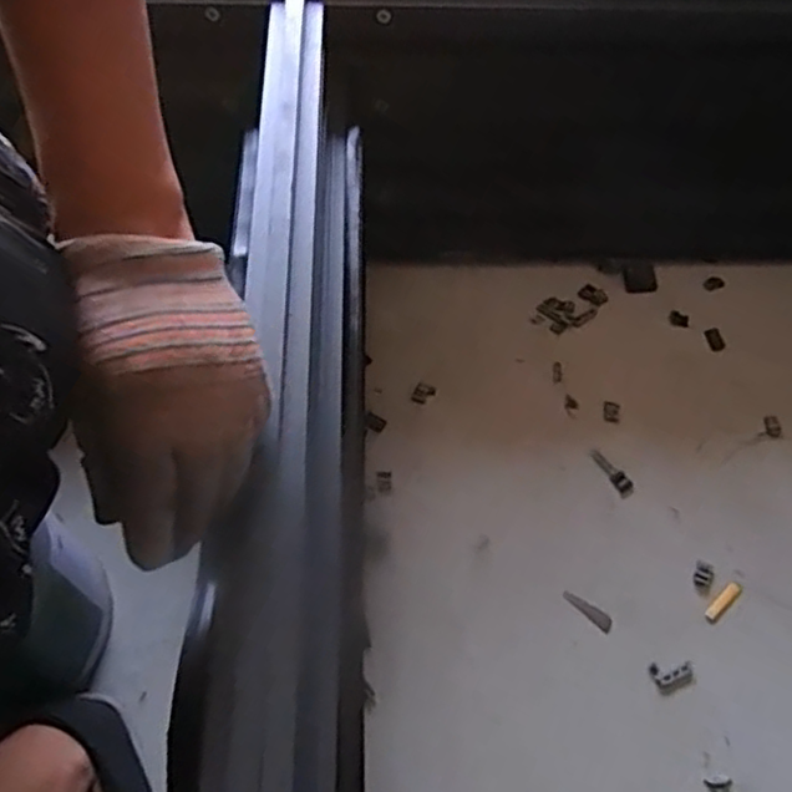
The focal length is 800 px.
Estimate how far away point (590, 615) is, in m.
0.59
